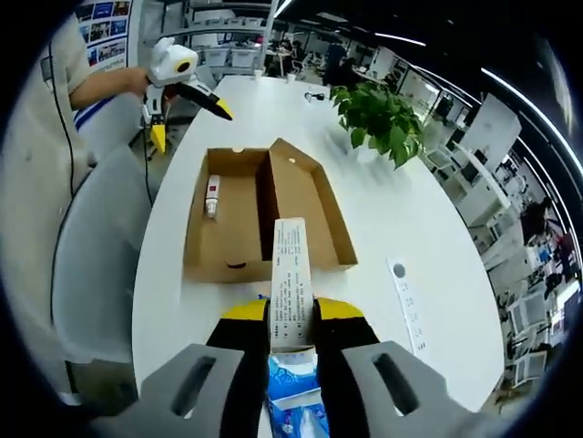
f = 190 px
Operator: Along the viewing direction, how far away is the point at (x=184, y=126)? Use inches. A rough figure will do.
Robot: 68 in from the camera.
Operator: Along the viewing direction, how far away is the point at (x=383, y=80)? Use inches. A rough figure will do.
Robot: 179 in from the camera.
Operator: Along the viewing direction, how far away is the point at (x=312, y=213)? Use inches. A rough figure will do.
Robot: 17 in from the camera.
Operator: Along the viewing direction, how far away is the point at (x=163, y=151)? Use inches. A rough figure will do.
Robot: 9 in from the camera.
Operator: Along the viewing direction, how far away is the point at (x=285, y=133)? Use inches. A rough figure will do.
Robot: 27 in from the camera.
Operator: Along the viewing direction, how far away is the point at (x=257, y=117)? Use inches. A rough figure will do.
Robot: 29 in from the camera.
